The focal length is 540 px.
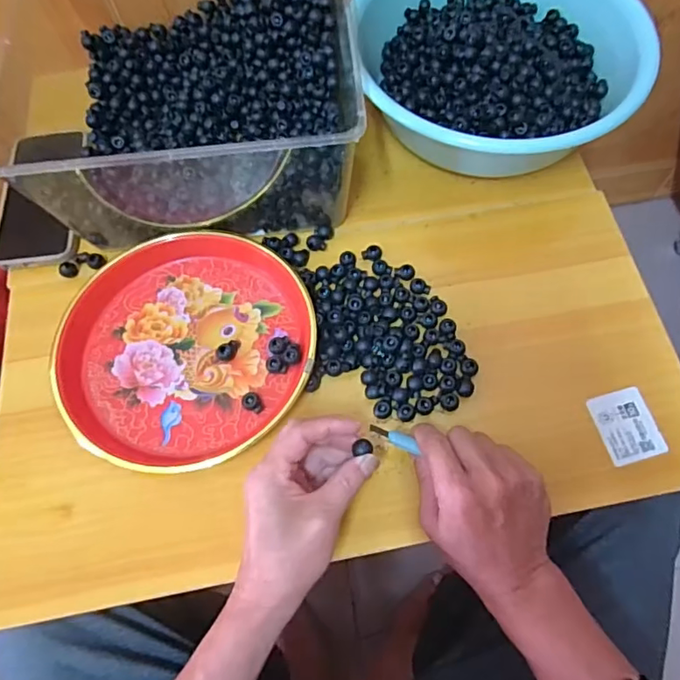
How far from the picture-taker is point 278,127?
55.3 cm

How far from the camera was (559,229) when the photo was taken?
20.46 inches

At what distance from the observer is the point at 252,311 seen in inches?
19.94

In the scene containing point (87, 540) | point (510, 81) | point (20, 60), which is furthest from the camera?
point (20, 60)

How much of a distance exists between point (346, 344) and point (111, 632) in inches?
13.54

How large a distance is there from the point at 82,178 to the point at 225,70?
18.4 cm

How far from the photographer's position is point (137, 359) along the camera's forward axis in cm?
49.3

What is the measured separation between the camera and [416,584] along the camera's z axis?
0.824 meters

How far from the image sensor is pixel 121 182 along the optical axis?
19.86 inches

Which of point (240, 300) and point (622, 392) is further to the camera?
point (240, 300)

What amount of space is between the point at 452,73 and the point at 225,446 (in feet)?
1.337

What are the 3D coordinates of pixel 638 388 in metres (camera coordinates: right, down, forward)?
(0.259, 0.042, 0.459)

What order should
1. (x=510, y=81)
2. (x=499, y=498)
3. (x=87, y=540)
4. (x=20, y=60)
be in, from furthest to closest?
(x=20, y=60), (x=510, y=81), (x=87, y=540), (x=499, y=498)

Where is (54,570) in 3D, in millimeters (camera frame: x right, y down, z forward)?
(-216, 174, 433)

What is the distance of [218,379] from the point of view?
1.588ft

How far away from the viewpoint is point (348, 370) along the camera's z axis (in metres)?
0.476

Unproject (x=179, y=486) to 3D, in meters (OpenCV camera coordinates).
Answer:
(-0.129, 0.118, 0.455)

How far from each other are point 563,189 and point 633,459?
269 millimetres

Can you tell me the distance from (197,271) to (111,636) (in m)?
0.345

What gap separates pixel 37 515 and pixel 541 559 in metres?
0.390

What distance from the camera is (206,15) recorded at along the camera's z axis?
0.556 m

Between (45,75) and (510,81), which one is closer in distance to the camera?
(510,81)

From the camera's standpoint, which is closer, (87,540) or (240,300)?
(87,540)
